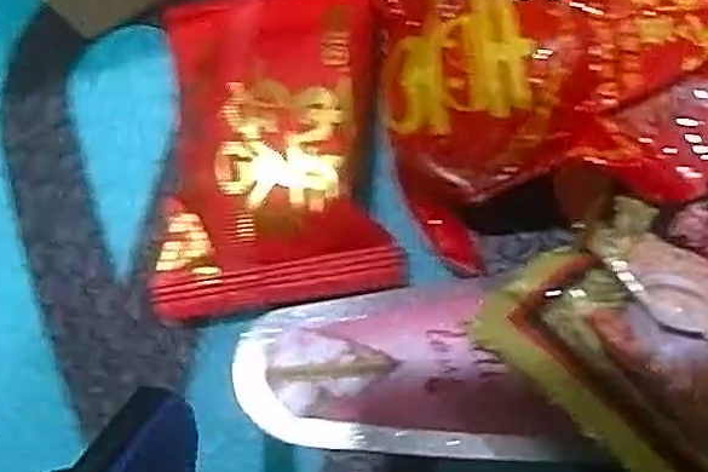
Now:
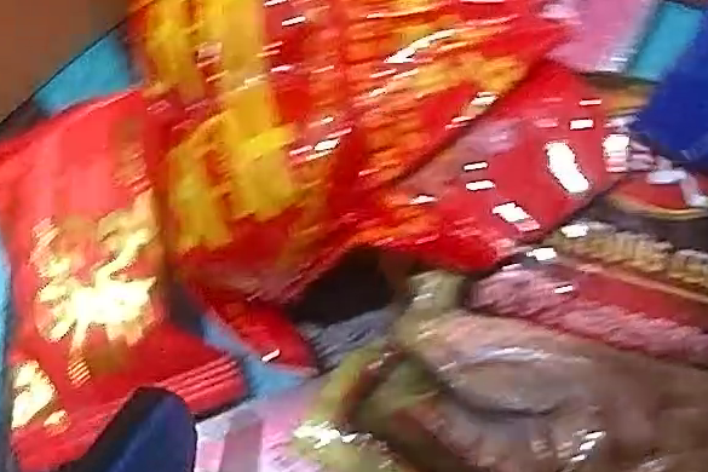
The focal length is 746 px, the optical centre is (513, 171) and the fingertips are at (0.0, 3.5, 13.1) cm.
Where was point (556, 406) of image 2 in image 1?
out of view
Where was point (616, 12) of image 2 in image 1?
out of view
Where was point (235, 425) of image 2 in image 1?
[388, 306]
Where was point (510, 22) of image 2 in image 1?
out of view
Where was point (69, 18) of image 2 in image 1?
out of view
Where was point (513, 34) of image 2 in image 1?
out of view
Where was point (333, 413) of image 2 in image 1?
[514, 306]
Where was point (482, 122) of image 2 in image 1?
[692, 78]
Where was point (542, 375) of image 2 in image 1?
out of view
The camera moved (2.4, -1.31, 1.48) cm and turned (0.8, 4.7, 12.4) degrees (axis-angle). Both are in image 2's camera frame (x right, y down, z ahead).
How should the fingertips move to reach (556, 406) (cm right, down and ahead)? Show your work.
Match in image 1: out of view, so can't triangulate
Depth by eye ≈ 12.1 cm
Right of the camera = (x − centre x) × depth / focal length = (556 − 513) × 12.1 / 746 = 0.7 cm
Down from the camera = (y − centre y) × depth / focal length = (406 − 171) × 12.1 / 746 = 3.8 cm
From the fingertips = (right, down, depth) − fingertips = (0.7, 3.8, 12.1) − (0.0, 3.5, 13.1) = (0.7, 0.3, -1.0) cm
Would the fingertips close on that exact spot? yes
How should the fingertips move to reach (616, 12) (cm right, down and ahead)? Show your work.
Match in image 1: out of view, so can't triangulate
Depth by eye ≈ 16.3 cm
Right of the camera = (x − centre x) × depth / focal length = (616 − 513) × 16.3 / 746 = 2.3 cm
Down from the camera = (y − centre y) × depth / focal length = (12 − 171) × 16.3 / 746 = -3.5 cm
From the fingertips = (right, down, depth) − fingertips = (2.3, -3.5, 16.3) − (0.0, 3.5, 13.1) = (2.3, -7.0, 3.2) cm
Would the fingertips close on that exact spot? no
